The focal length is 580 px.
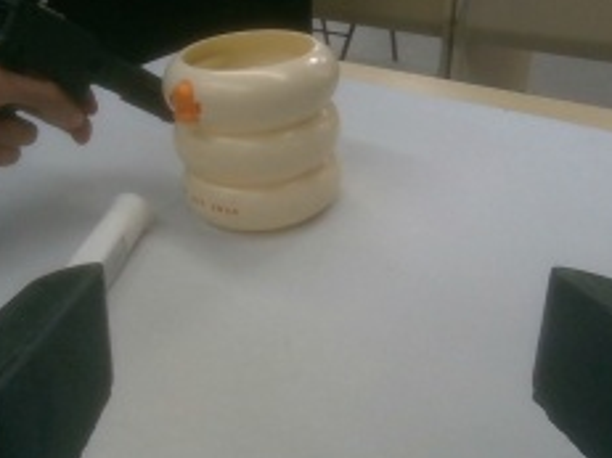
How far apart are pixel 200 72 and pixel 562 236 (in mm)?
222

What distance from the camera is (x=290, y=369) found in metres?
0.257

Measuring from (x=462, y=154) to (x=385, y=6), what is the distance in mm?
1453

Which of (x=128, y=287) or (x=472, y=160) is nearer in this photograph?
(x=128, y=287)

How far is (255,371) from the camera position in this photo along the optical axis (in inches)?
10.11

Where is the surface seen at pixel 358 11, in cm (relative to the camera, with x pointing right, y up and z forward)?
(15.9, 66.2, 180.4)

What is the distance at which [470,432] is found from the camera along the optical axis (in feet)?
0.739

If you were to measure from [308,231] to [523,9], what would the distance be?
1.440 meters

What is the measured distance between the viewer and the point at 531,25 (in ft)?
5.142

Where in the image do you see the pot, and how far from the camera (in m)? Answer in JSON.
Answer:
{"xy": [258, 133], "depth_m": 0.312}

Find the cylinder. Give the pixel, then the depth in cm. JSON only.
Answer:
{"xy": [112, 236], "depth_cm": 32.2}

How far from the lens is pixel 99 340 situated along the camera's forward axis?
9.2 centimetres

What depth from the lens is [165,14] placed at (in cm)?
103.5

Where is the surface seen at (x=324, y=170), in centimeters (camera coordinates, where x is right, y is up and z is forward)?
(1.1, 3.4, 34.7)

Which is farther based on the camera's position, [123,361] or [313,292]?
[313,292]

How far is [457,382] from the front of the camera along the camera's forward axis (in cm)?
24.7

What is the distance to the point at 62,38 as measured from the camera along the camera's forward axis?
1.008ft

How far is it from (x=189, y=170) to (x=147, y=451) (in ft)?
0.575

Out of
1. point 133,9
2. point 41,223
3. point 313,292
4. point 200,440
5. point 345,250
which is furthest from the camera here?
point 133,9
